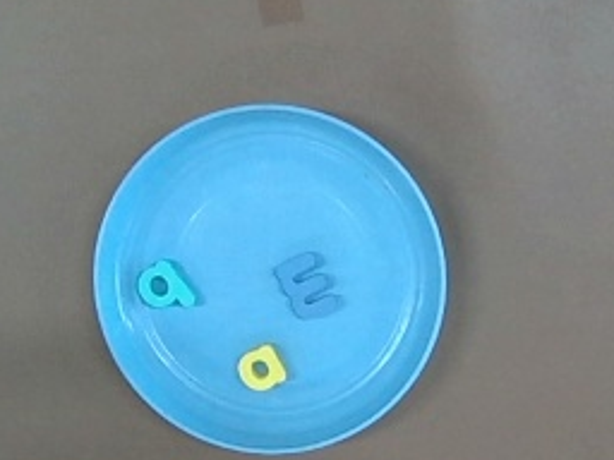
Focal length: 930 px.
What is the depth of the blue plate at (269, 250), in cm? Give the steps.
Physical size ≈ 19.7 cm
Opposite edges: (94, 280), (444, 280)
Size in the image = 444 - 94 = 350 px
Distance from the camera = focal length · physical size / size in the image = 930 · 19.7 / 350 = 52.3 cm
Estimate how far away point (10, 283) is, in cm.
54.7
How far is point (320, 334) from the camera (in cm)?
54.4
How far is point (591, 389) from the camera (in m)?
0.552
